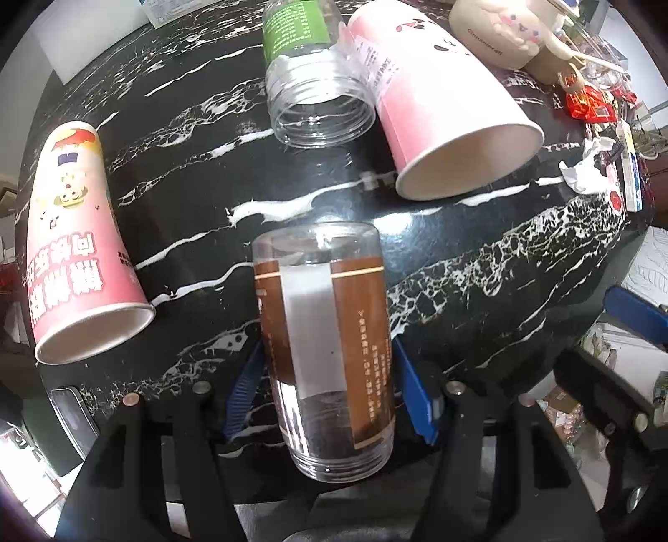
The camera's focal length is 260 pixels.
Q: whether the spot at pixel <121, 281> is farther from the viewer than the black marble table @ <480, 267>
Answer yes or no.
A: No.
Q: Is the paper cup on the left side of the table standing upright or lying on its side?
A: It is lying on its side.
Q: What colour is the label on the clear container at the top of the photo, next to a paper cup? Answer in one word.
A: Green
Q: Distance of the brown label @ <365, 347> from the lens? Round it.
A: 9 cm.
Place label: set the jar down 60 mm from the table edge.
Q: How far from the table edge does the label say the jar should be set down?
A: 60 mm
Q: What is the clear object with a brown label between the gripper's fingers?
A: A clear plastic jar
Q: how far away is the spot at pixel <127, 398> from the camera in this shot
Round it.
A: 6 cm.
